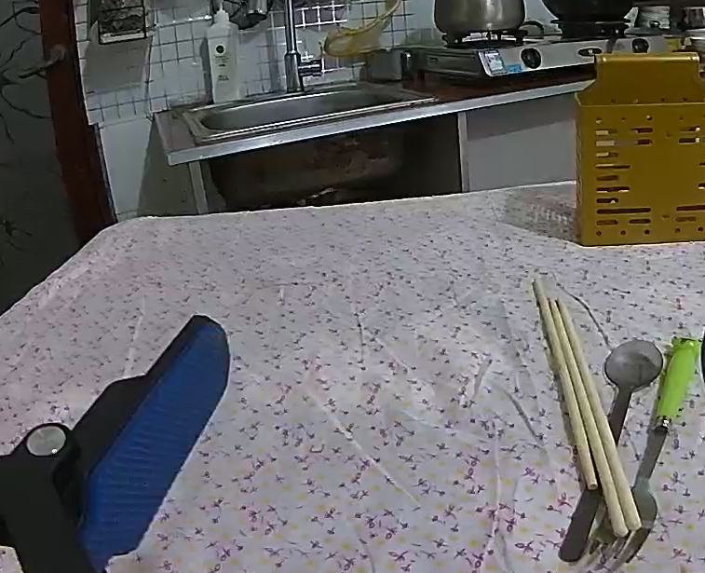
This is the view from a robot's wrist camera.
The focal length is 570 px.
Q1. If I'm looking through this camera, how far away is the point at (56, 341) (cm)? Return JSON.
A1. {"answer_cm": 43.4}

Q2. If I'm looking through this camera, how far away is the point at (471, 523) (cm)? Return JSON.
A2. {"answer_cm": 25.2}

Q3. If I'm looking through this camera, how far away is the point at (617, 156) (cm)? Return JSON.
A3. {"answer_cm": 44.9}

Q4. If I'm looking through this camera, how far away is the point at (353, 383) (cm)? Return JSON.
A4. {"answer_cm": 36.4}

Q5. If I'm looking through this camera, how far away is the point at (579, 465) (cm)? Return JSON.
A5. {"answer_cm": 26.9}

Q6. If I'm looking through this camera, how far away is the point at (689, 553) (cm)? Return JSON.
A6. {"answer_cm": 20.2}

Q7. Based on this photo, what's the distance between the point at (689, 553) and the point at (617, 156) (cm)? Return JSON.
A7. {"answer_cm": 35.3}

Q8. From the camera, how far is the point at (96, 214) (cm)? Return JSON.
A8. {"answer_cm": 157.4}

